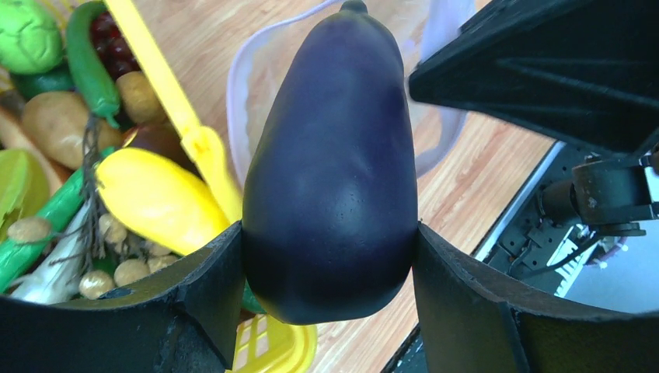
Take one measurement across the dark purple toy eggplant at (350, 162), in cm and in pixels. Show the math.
True size ≈ 6.3 cm
Edges: (252, 162), (413, 162)
Size in the image = 413 - 252 = 161 px
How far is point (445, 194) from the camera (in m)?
0.47
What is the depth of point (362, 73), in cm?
12.7
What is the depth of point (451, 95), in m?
0.13
